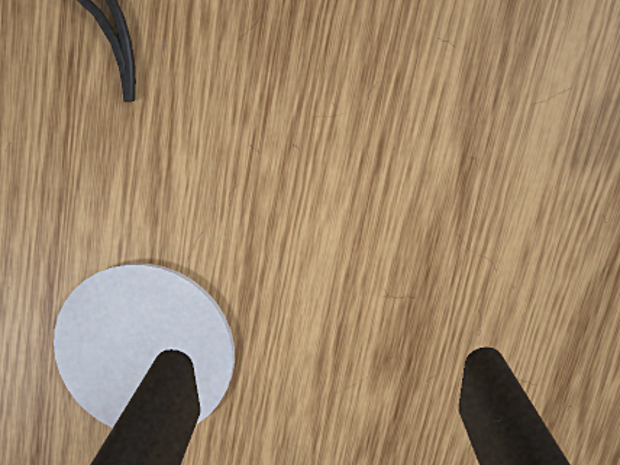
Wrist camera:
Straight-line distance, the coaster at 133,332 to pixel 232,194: nine centimetres.
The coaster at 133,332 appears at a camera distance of twenty-one centimetres.
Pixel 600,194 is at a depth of eighteen centimetres.
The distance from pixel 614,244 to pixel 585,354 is six centimetres.
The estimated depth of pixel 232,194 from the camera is twenty centimetres.
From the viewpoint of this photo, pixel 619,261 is eighteen centimetres away.
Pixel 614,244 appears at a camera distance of eighteen centimetres.
